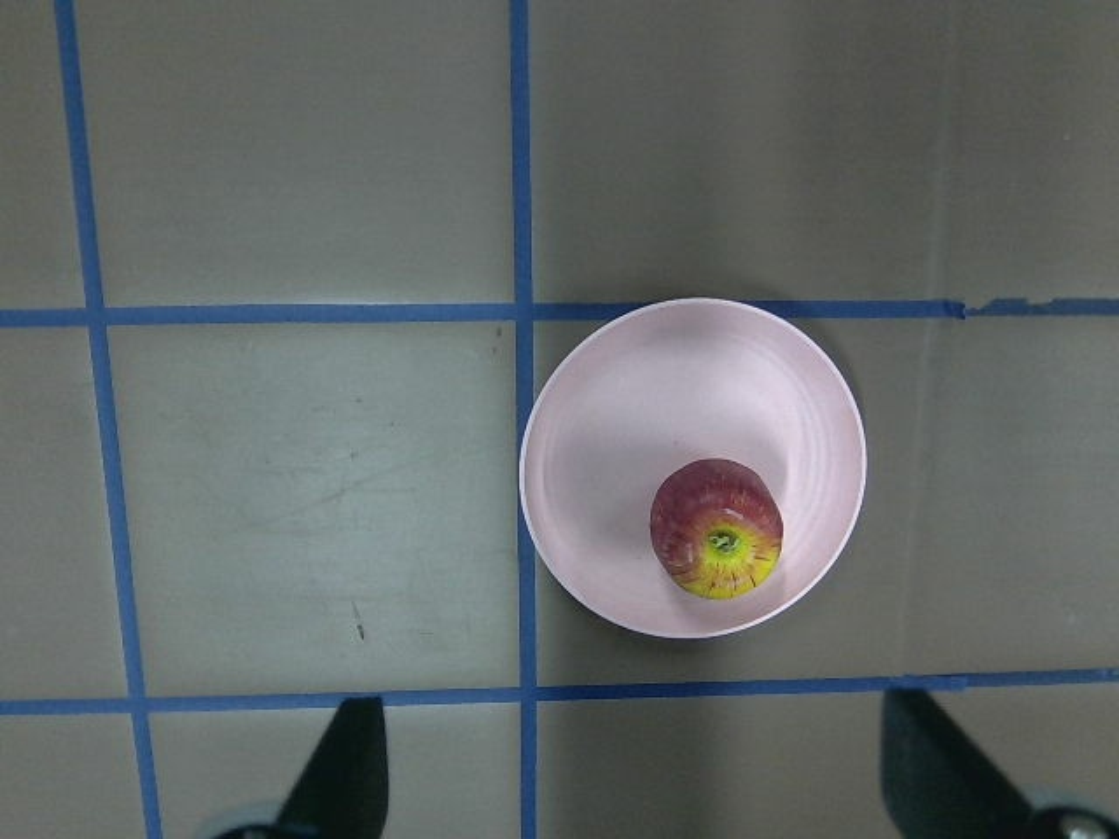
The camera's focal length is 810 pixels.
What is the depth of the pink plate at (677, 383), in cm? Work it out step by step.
True size ≈ 19.9 cm
Opposite edges: (569, 592), (815, 346)
Size in the image = sqrt((815 - 569)^2 + (592 - 346)^2) = 348 px
Depth = focal length * true size / size in the image = 810 * 19.9 / 348 = 46.3 cm
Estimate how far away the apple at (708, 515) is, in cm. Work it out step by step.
True size ≈ 7.4 cm
Opposite edges: (682, 467), (750, 590)
Size in the image = sqrt((750 - 682)^2 + (590 - 467)^2) = 141 px
Depth = focal length * true size / size in the image = 810 * 7.4 / 141 = 42.5 cm
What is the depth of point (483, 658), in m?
0.508
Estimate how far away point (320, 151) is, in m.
0.445
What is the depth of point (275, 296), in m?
0.459
